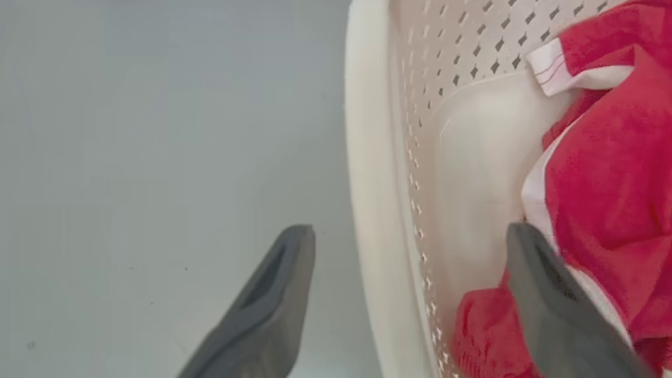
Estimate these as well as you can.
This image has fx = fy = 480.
**Question:** Has the spot at [326, 108] got more than 200 millimeters of space between it and the camera?
a: No
b: Yes
**Answer:** b

**Question:** What is the distance between the camera and the spot at [45, 31]?
a: 341 millimeters
b: 136 millimeters
c: 215 millimeters
**Answer:** a

**Question:** Would you say the spot at [459, 166] sits under 100 millimeters away from the camera?
a: No
b: Yes
**Answer:** a

**Question:** Tell me the distance from the camera to the spot at [536, 65].
a: 236 millimeters
b: 467 millimeters
**Answer:** a

